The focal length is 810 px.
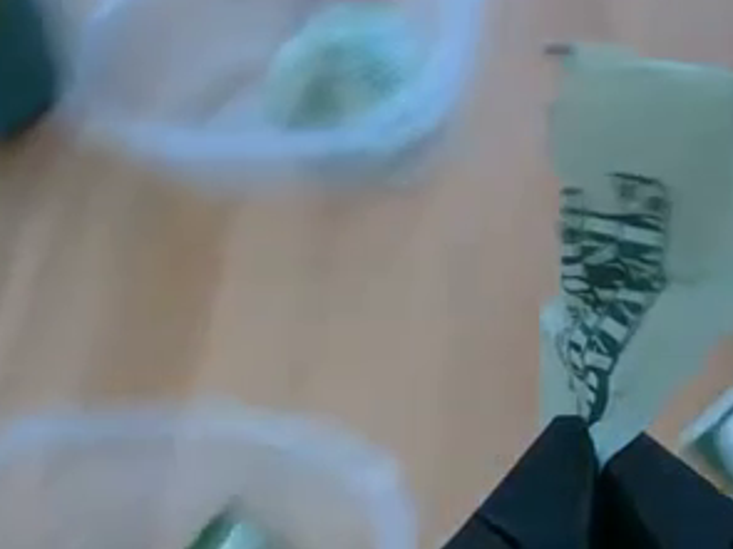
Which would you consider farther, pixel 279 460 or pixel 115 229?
pixel 115 229

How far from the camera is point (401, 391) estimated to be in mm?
266

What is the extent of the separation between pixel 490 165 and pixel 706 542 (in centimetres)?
23.9

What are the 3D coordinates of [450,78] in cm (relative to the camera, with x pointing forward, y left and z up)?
(31.7, -3.4, 7.6)

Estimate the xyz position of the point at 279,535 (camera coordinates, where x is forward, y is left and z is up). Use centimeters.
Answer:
(25.7, 2.7, -8.3)

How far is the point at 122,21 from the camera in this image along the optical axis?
0.338m

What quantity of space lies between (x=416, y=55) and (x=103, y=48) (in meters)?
0.121

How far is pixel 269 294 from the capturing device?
30.0 cm

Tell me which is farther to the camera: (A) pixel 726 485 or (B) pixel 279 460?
(B) pixel 279 460

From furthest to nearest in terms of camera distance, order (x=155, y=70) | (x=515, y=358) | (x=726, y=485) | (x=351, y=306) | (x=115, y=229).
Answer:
(x=155, y=70) → (x=115, y=229) → (x=351, y=306) → (x=515, y=358) → (x=726, y=485)

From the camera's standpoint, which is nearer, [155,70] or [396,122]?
[396,122]

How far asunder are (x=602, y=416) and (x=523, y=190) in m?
0.197

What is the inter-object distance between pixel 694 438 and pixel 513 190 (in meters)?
0.109

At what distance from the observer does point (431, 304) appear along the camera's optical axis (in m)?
0.277

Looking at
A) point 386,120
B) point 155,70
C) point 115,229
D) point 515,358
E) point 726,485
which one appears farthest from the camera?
point 155,70

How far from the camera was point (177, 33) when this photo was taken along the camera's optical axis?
35.5 centimetres

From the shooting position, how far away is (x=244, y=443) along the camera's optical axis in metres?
0.276

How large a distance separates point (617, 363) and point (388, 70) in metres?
0.239

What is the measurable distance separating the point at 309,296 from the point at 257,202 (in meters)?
0.049

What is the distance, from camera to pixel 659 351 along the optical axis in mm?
98

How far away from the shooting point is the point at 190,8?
1.145ft

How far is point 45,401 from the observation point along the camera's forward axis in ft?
1.014

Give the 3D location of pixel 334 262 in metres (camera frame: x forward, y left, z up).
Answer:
(0.297, 0.010, 0.004)
